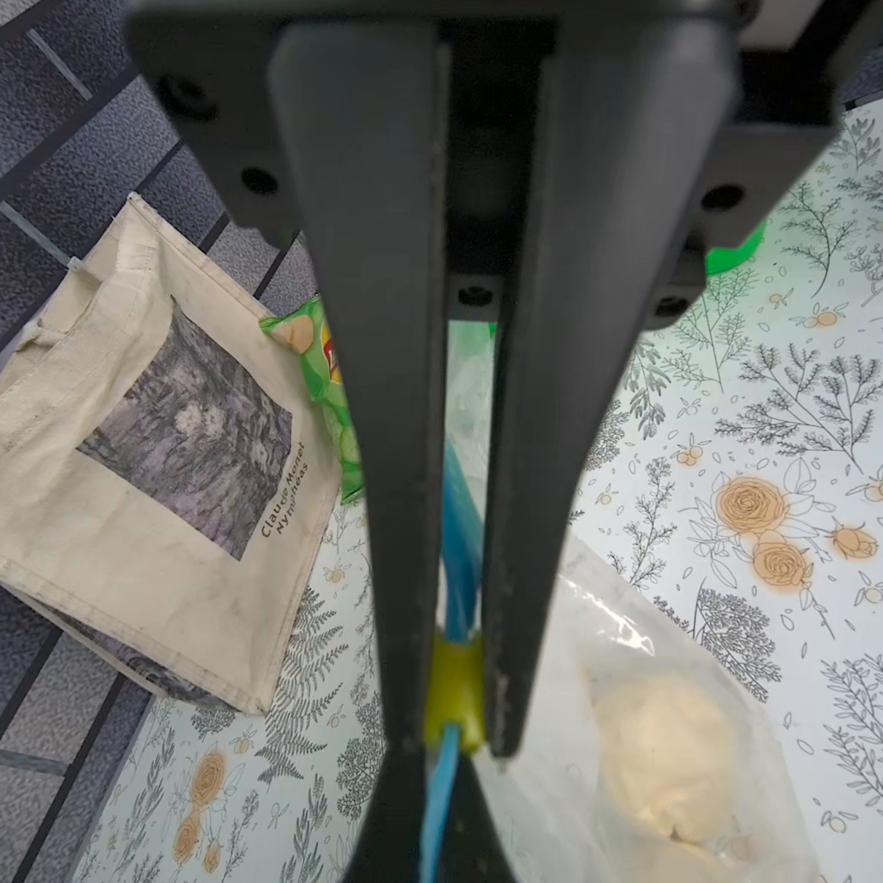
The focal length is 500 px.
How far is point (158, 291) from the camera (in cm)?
39.8
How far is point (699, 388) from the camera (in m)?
0.40
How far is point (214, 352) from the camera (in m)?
0.46
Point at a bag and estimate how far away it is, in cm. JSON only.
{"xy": [136, 480], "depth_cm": 38.1}
